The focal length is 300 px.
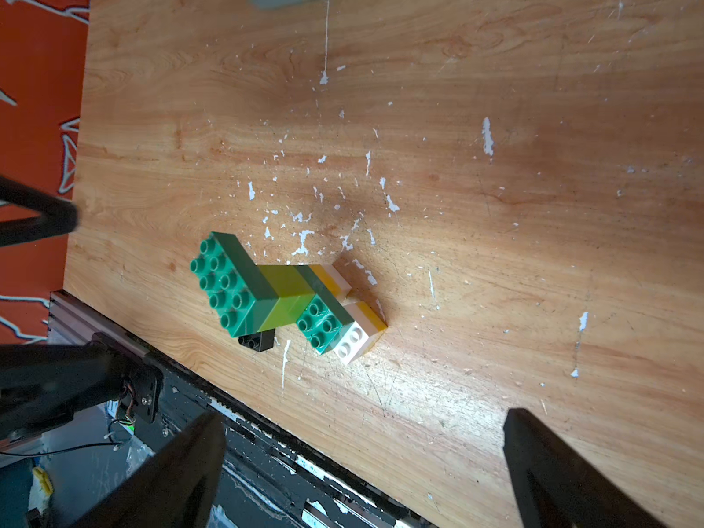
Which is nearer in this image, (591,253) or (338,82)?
(591,253)

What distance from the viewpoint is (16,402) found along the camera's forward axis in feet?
1.17

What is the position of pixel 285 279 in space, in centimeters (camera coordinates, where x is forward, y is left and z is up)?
(22.0, 4.8, -1.0)

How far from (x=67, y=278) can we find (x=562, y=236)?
2.628 ft

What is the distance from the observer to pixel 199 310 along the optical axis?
39.2cm

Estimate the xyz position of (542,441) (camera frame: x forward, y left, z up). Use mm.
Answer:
(76, -50, -43)

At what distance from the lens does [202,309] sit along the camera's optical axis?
0.39 metres

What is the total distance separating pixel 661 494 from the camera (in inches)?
6.85

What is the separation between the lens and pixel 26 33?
53.4 centimetres

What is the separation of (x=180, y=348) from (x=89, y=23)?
616mm

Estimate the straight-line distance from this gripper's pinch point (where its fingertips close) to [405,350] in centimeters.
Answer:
16.5

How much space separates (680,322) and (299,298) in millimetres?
239

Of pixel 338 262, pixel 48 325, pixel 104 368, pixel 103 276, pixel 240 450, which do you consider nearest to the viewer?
pixel 338 262

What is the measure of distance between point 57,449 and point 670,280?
36.49 inches

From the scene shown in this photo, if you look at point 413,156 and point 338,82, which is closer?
point 413,156

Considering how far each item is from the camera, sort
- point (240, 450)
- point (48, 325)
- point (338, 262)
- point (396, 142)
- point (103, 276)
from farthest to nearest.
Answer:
point (48, 325), point (103, 276), point (240, 450), point (338, 262), point (396, 142)

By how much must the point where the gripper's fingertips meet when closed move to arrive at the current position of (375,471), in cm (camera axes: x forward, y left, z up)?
(17.2, -1.8, -12.5)

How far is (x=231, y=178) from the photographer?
364 millimetres

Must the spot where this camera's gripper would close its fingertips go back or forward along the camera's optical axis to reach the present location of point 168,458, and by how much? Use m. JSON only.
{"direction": "back", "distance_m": 0.020}

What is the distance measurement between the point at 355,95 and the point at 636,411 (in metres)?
0.31

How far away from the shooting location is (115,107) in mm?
507

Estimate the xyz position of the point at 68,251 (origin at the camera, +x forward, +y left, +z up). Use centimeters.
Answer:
(59.3, 54.6, 2.3)

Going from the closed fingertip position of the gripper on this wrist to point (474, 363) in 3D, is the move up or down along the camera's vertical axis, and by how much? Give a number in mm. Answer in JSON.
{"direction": "down", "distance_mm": 23}

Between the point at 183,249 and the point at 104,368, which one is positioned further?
the point at 104,368

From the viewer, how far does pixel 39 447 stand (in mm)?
640

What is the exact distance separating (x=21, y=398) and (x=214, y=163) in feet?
1.11

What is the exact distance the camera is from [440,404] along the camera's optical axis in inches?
9.42
